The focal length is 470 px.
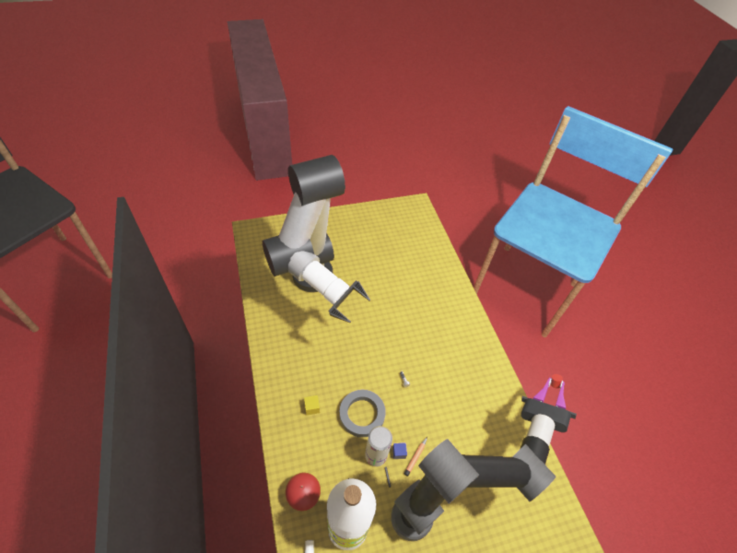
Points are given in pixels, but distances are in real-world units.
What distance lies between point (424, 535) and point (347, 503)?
0.317 metres

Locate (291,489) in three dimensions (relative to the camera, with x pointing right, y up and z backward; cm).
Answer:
(-16.6, -46.0, -101.2)

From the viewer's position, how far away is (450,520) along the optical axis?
105.5 cm

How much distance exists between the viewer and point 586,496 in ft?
5.881

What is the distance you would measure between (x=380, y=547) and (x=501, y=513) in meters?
0.287

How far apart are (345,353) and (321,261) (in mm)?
266

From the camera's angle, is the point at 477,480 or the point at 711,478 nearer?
the point at 477,480

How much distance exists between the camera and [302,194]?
1018 mm

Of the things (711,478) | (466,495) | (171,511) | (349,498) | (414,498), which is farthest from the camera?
(711,478)

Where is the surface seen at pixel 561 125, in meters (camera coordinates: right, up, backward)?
(0.787, 0.614, -1.913)

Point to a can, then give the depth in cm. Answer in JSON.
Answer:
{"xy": [378, 445], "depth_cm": 101.3}

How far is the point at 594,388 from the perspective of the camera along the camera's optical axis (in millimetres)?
2069

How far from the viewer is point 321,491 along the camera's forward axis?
3.525 ft

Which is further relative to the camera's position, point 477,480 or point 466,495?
point 466,495

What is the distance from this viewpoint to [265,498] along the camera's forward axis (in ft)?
5.642

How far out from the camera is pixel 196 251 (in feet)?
7.864

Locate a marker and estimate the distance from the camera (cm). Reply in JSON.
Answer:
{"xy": [415, 457], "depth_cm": 112.1}

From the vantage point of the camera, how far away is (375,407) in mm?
1200

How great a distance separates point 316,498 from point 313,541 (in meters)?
0.087

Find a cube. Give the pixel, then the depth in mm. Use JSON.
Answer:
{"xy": [311, 405], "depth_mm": 1162}
